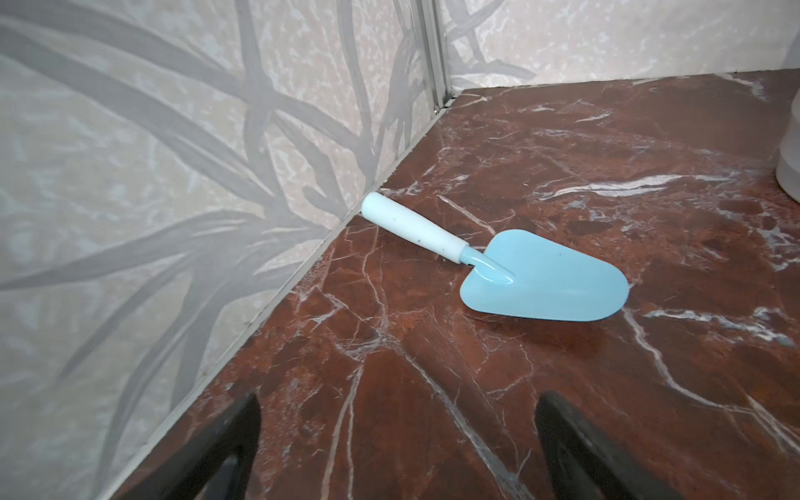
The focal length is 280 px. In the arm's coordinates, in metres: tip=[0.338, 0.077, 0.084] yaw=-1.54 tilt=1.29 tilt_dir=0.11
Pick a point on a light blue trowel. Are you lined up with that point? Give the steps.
Light blue trowel: at (541, 281)
Going straight down, the gripper lands at: (433, 465)
Error right in the image ≈ 0.082 m
Error up in the image ≈ 0.084 m
Image right, in the arm's axes = (cos(yaw), sin(yaw)) = (cos(-1.54), sin(-1.54)) = (0.031, -1.000)
Image up, in the arm's axes = (-sin(yaw), cos(yaw)) = (1.000, 0.031)
Move = error right × image right + error up × image up = 0.082 × (0.031, -1.000) + 0.084 × (1.000, 0.031) = (0.087, -0.079) m
Goal = tip + move = (0.338, 0.077) + (0.087, -0.079) = (0.425, -0.002) m
Length of the move = √(0.087² + (-0.079)²) = 0.118 m
Lined up (within 0.02 m)? 0.118 ≥ 0.02, so no
